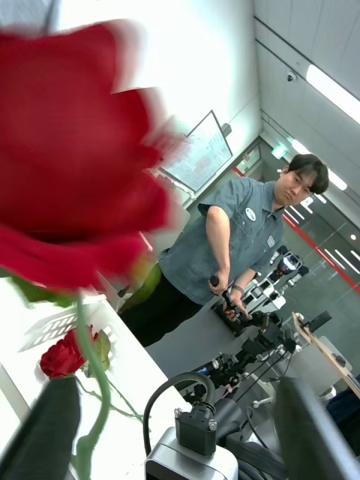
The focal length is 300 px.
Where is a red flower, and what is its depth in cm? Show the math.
Pixel: (67, 355)
Opposite edges: (54, 345), (76, 370)
Size in pixels = √((76 − 54)² + (370 − 345)²) = 33 px
Actual size ≈ 7.1 cm
Distance from the camera = focal length × actual size / size in pixels = 300 × 7.1 / 33 = 64.5 cm
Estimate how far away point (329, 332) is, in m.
5.090
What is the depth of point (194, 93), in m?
3.466
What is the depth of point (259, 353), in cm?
111.6
